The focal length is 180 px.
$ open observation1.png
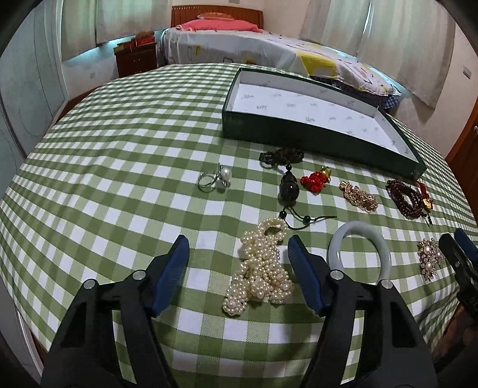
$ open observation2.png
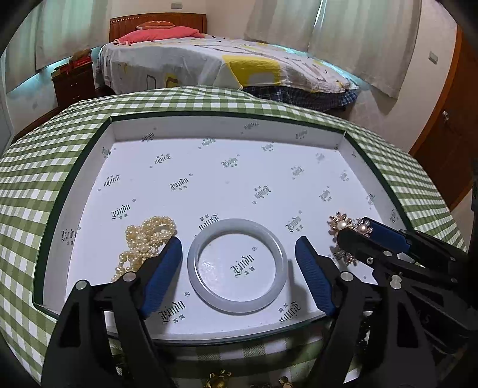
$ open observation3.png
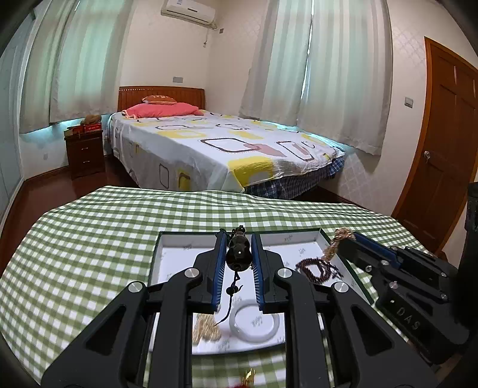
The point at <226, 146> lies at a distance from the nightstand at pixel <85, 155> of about 1714 mm.
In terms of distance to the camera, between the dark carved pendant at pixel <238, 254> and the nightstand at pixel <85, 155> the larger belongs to the nightstand.
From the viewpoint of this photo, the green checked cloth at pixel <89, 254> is 246 mm away.
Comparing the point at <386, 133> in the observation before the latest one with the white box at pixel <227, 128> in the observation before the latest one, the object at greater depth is the point at <386, 133> in the observation before the latest one.
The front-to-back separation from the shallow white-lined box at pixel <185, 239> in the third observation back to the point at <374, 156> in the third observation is 1024 mm.
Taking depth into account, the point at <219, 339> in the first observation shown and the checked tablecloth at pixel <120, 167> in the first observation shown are 178 mm apart.
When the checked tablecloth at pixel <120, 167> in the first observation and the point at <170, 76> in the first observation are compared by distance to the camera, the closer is the checked tablecloth at pixel <120, 167> in the first observation.
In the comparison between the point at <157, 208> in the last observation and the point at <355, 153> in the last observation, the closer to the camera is the point at <157, 208> in the last observation.
